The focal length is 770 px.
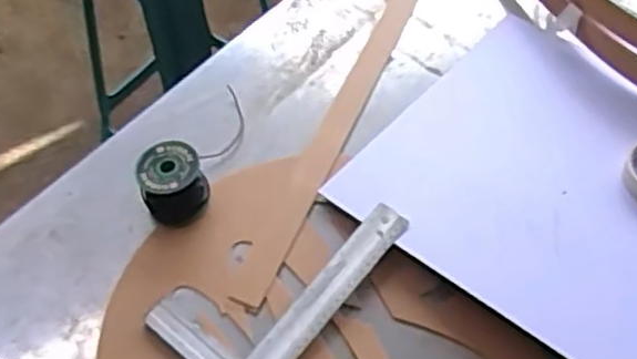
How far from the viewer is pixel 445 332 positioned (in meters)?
0.811

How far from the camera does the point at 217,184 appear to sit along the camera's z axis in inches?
35.89

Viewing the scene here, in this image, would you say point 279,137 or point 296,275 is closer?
point 296,275

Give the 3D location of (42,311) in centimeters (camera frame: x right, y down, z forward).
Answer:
(-28.7, 13.7, 83.1)

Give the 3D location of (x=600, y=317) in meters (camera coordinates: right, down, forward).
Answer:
(0.309, 0.150, 0.850)

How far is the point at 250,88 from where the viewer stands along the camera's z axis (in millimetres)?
988

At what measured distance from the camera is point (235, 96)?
98.3 cm

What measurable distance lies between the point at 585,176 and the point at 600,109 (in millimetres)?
100

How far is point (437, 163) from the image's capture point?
2.951ft

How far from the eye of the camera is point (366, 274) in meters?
0.819

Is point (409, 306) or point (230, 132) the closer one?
point (409, 306)

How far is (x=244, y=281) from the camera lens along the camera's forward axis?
0.843 meters

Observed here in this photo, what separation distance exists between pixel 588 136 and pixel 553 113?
0.053 metres

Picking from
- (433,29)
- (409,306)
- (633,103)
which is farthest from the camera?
(433,29)

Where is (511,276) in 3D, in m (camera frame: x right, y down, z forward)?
(0.219, 0.109, 0.879)

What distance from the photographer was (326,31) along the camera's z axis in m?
1.045

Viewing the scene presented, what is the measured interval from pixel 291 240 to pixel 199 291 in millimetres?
113

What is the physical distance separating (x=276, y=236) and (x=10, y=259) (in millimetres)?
286

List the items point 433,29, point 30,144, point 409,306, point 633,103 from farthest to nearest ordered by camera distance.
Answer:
point 30,144, point 433,29, point 633,103, point 409,306

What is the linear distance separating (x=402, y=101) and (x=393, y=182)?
126 mm

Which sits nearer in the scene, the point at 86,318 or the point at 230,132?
the point at 86,318

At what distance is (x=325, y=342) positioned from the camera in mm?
788

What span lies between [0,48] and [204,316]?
4.973 ft
